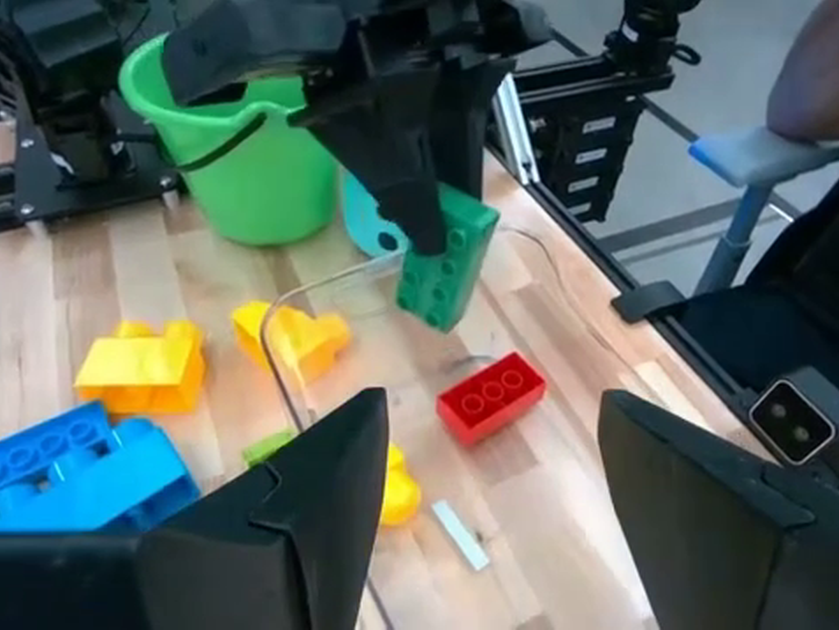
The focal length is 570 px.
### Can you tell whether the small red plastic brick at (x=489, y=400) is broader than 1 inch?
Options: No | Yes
Yes

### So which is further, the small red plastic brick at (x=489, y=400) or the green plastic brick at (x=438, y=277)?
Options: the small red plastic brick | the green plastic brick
the small red plastic brick

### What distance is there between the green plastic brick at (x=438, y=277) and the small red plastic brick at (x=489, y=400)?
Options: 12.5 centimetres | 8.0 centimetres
12.5 centimetres

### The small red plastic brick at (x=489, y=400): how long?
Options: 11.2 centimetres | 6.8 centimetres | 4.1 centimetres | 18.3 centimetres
6.8 centimetres

